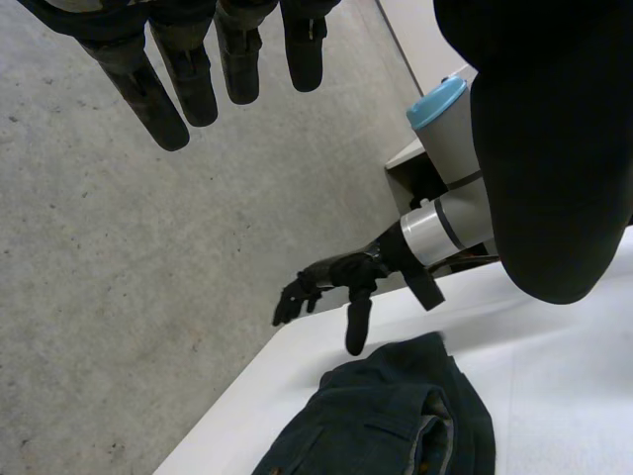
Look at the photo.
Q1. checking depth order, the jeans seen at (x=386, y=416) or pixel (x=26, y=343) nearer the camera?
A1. the jeans seen at (x=386, y=416)

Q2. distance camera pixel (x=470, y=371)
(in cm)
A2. 43.9 cm

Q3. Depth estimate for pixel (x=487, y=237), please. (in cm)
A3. 42.1 cm

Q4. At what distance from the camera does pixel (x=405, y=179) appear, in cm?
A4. 165.4 cm

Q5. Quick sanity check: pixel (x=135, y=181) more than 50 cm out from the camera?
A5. yes

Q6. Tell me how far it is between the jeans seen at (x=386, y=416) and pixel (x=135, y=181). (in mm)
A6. 624 mm

